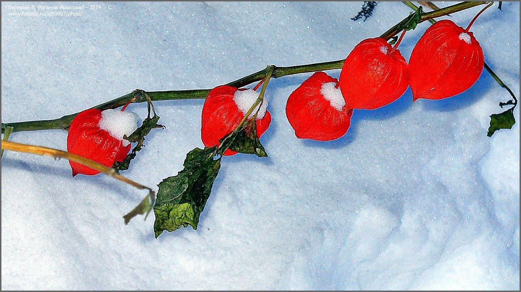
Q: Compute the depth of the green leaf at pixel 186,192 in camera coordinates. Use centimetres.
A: ~38.3 cm
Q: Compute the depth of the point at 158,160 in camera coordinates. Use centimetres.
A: ~48.0 cm
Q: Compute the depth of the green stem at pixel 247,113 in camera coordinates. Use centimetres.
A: ~36.5 cm
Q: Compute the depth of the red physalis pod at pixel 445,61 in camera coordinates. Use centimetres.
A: ~37.3 cm
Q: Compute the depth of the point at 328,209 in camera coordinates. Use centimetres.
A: ~48.3 cm
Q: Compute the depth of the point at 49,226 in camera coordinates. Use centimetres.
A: ~46.0 cm
